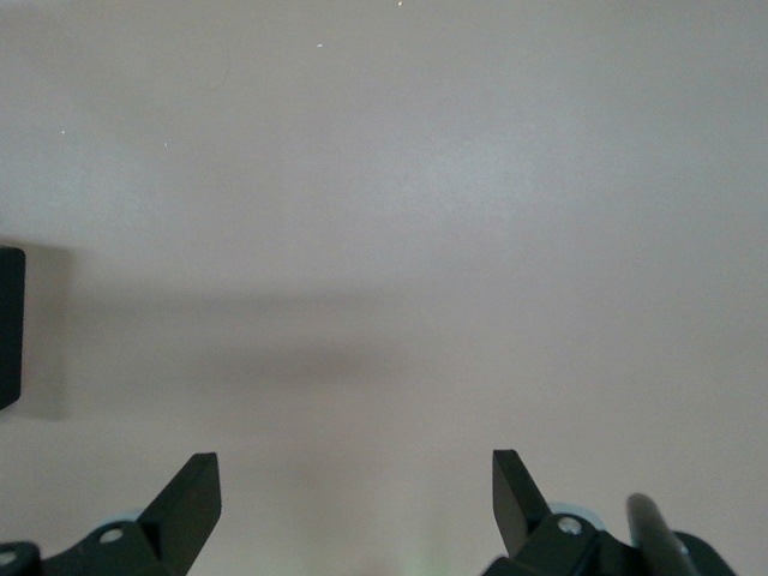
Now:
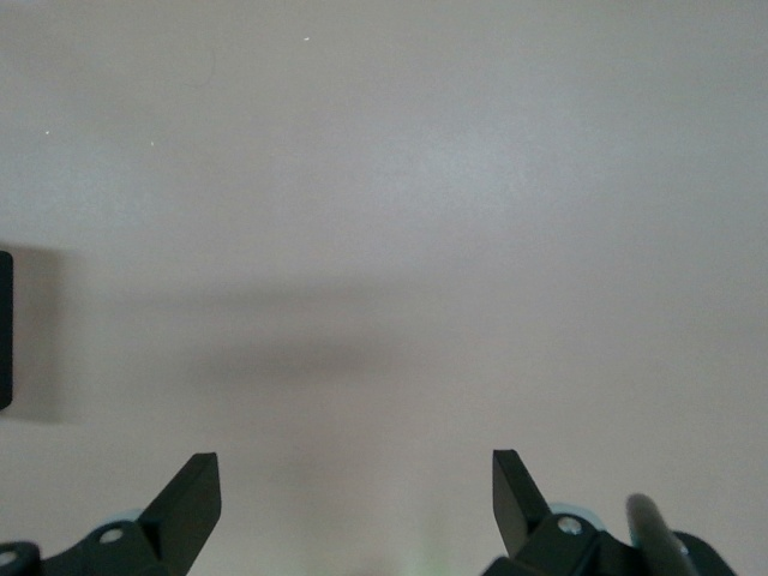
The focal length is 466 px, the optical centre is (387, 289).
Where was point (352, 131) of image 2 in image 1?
[362, 136]
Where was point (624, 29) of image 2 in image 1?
[628, 42]
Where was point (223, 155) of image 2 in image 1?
[236, 157]
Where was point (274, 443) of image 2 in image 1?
[278, 442]
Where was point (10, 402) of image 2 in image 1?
[17, 398]
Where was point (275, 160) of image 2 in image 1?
[286, 162]
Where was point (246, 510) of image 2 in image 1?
[249, 510]
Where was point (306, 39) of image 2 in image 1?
[319, 45]
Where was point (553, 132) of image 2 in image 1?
[559, 140]
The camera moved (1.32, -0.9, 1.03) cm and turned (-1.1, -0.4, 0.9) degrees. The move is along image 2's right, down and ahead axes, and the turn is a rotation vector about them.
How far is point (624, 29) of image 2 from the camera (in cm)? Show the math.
In image 1: (628, 42)
Lens distortion: small
Without the rotation = (628, 42) rotated by (1.1, 0.4, -0.9) degrees = (631, 26)
Shift in x = 631 - 624 = 7 px, too small to triangulate
Depth ~ 56.9 cm
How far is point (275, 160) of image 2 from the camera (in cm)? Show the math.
In image 1: (286, 162)
Lens distortion: small
Without the rotation = (286, 162) rotated by (1.1, 0.4, -0.9) degrees = (287, 154)
Shift in x = 287 - 275 = 12 px
Pixels from centre = 287 - 387 = -100 px
Depth = (focal length * move right - pixels from centre * move ahead) / shift = (466 * 1.32 - (-100) * 1.03) / 12 = (615.12 - (-103)) / 12 = 718.12 / 12 = 59.8 cm
